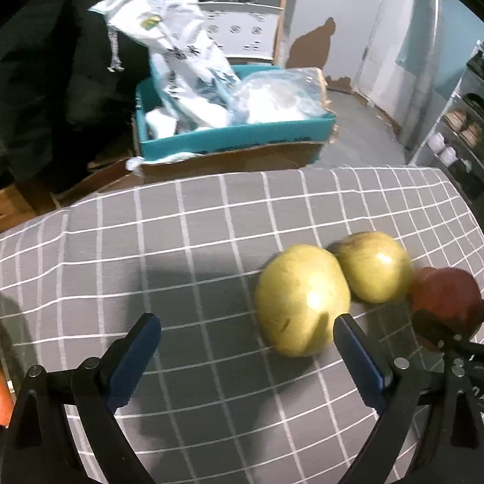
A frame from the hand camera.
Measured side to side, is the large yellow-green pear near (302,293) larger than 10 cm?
no

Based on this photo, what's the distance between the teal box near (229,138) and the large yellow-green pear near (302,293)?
28.0 cm

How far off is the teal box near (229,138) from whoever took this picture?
32.0 cm

